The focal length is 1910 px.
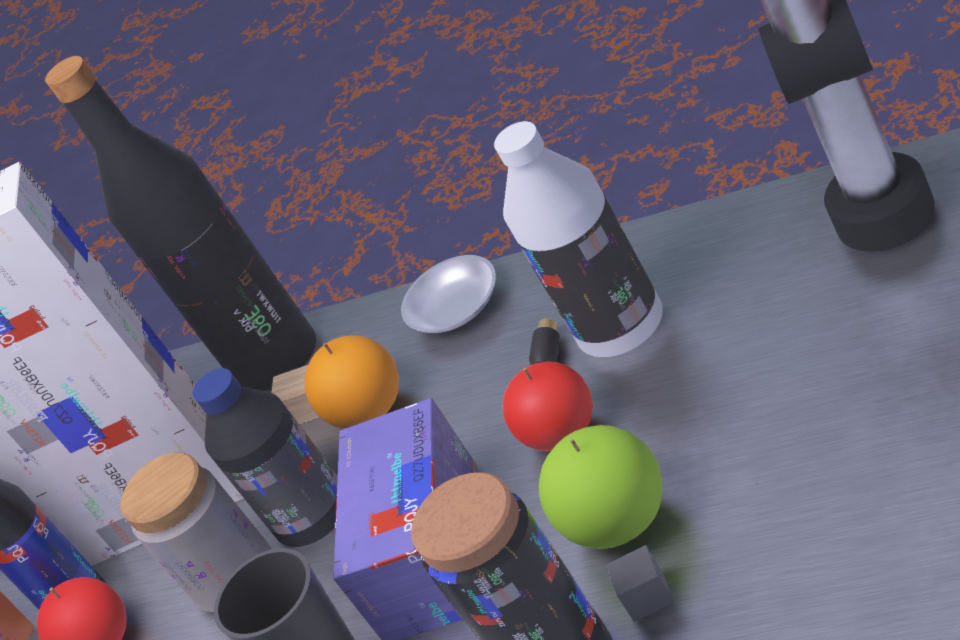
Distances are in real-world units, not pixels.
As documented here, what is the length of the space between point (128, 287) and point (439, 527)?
2.393m

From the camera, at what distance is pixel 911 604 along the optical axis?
108.3 cm

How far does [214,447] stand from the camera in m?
1.292

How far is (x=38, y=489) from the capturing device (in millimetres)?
1377

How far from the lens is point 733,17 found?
3.142 m

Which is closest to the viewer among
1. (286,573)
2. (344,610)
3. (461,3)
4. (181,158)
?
(286,573)

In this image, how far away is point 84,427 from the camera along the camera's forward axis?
1.347 metres

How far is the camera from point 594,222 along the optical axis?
1.275 m

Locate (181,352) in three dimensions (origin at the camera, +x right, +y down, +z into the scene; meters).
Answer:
(-0.246, 0.027, 1.577)

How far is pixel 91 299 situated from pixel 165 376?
0.097m

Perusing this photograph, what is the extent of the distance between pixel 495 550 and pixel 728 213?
436mm

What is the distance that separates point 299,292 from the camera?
313.6 cm

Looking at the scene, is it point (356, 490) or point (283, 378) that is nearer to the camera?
point (356, 490)

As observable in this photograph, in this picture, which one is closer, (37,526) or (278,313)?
(37,526)

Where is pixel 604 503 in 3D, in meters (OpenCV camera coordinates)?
(0.076, 0.112, 1.166)

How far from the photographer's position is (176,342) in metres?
3.191

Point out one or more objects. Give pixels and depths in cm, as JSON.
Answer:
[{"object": "bottle", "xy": [188, 239], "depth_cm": 139.4}, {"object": "block", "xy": [639, 583], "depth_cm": 114.6}]

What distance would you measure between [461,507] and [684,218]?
0.420 m
